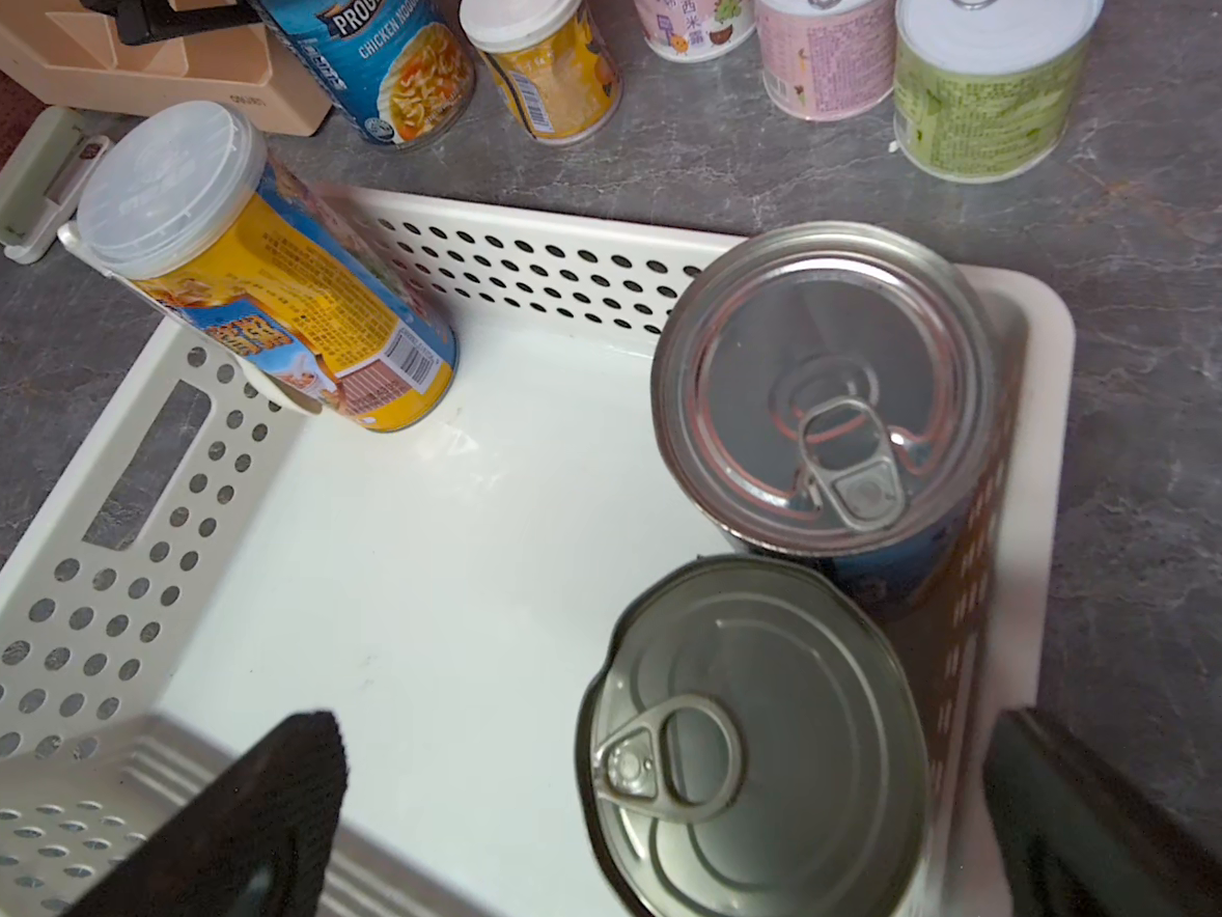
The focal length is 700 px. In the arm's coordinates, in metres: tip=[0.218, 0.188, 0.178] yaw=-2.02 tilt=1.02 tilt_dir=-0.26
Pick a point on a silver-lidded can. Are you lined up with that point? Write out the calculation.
Silver-lidded can: pixel (751, 765)
Spot straight below the gripper: (741, 769)
Gap right in the picture ≈ 0.003 m
Gap up in the picture ≈ 0.000 m
Picture right, in the arm's axes = (cos(yaw), sin(yaw)) = (cos(-2.02), sin(-2.02)) = (-0.434, -0.901)
Picture up, in the arm's axes = (-sin(yaw), cos(yaw)) = (0.901, -0.434)
Move = gap right · picture right + gap up · picture up = 0.003 · (-0.434, -0.901) + 0.000 · (0.901, -0.434) = (-0.001, -0.003) m
Goal = tip + move = (0.218, 0.188) + (-0.001, -0.003) = (0.217, 0.185) m
Distance to move = √((-0.001)² + (-0.003)²) = 0.003 m
Lined up (within 0.02 m)? 0.003 < 0.02, so yes
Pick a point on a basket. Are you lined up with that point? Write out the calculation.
Basket: pixel (260, 561)
Spot straight below the gripper: (741, 769)
Gap right in the picture ≈ -0.243 m
Gap up in the picture ≈ 0.082 m
Picture right, in the arm's axes = (cos(yaw), sin(yaw)) = (cos(-2.02), sin(-2.02)) = (-0.434, -0.901)
Picture up, in the arm's axes = (-sin(yaw), cos(yaw)) = (0.901, -0.434)
Move = gap right · picture right + gap up · picture up = -0.243 · (-0.434, -0.901) + 0.082 · (0.901, -0.434) = (0.179, 0.183) m
Goal = tip + move = (0.218, 0.188) + (0.179, 0.183) = (0.397, 0.371) m
Distance to move = √(0.179² + 0.183²) = 0.256 m
Lined up (within 0.02 m)? 0.256 ≥ 0.02, so no
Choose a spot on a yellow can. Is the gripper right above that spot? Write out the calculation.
Yellow can: pixel (523, 12)
Spot straight below the gripper: (741, 769)
Gap right in the picture ≈ -0.094 m
Gap up in the picture ≈ 0.304 m
Picture right, in the arm's axes = (cos(yaw), sin(yaw)) = (cos(-2.02), sin(-2.02)) = (-0.434, -0.901)
Picture up, in the arm's axes = (-sin(yaw), cos(yaw)) = (0.901, -0.434)
Move = gap right · picture right + gap up · picture up = -0.094 · (-0.434, -0.901) + 0.304 · (0.901, -0.434) = (0.315, -0.047) m
Goal = tip + move = (0.218, 0.188) + (0.315, -0.047) = (0.533, 0.141) m
Distance to move = √(0.315² + (-0.047)²) = 0.318 m
Lined up (within 0.02 m)? 0.318 ≥ 0.02, so no
